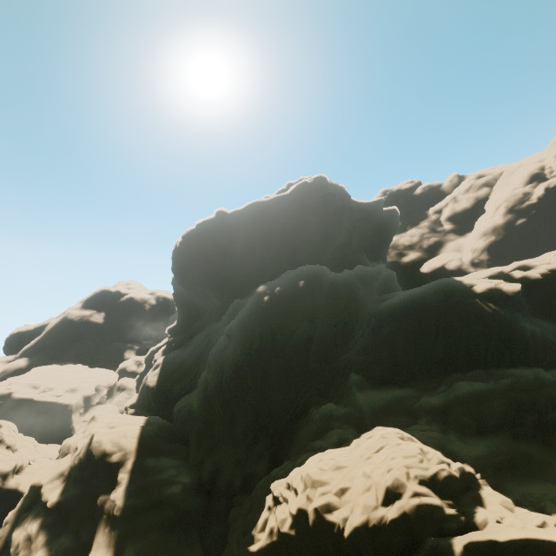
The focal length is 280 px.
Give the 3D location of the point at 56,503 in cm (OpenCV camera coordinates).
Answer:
(-2171, 2214, 2730)

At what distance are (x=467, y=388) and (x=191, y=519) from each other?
26.3m

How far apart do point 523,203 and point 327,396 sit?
7256 cm

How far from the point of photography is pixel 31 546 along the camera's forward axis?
2473cm

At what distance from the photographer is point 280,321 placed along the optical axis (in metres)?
29.3

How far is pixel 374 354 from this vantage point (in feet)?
98.4

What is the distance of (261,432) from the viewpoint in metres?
28.3

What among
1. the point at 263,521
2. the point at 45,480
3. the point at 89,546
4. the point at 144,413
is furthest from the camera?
the point at 144,413

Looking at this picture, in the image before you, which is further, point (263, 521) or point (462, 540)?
point (263, 521)

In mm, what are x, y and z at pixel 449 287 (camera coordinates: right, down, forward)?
(19239, 1023, 31172)

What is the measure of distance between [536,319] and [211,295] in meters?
47.2

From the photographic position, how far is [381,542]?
38.9ft

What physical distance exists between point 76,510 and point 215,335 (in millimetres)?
24890

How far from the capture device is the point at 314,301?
3095cm

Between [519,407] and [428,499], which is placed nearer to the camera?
[428,499]

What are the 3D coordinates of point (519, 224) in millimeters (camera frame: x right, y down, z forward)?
(58047, -12865, 66938)

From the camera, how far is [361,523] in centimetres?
1215

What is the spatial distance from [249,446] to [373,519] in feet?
60.8

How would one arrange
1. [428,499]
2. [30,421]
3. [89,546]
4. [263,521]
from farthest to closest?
[30,421] → [89,546] → [263,521] → [428,499]

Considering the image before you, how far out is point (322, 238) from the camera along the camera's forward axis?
5119cm

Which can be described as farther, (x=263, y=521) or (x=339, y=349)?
(x=339, y=349)

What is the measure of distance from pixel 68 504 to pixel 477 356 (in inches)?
1645

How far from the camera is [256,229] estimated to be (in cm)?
5009
